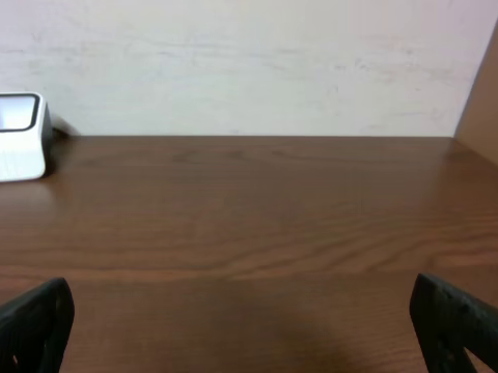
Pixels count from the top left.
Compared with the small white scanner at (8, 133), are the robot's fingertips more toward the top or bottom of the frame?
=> The robot's fingertips are closer to the bottom edge than the small white scanner at (8, 133).
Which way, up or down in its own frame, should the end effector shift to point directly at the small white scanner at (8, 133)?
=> Move the gripper down.
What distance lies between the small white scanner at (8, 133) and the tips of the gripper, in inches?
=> I'd put it at 17.6 inches.
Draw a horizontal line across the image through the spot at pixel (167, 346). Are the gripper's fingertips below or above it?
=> In the image, the gripper's fingertips are above the spot at pixel (167, 346).
